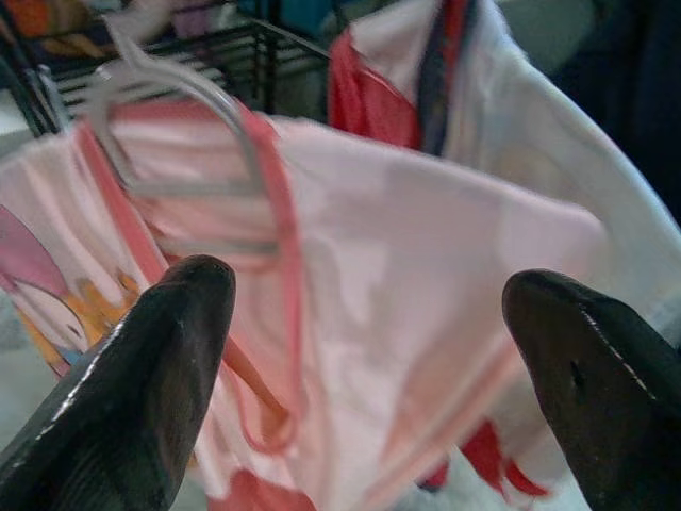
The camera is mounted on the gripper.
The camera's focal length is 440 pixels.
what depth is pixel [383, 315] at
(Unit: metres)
Approx. 0.242 m

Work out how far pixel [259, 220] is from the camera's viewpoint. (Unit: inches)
Approx. 8.8 in

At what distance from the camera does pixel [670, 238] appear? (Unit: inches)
Approx. 8.1 in

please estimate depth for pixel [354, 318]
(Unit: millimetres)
Approx. 246 mm

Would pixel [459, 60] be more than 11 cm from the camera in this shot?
Yes

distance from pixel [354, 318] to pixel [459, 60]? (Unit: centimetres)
Approx. 16.8 cm

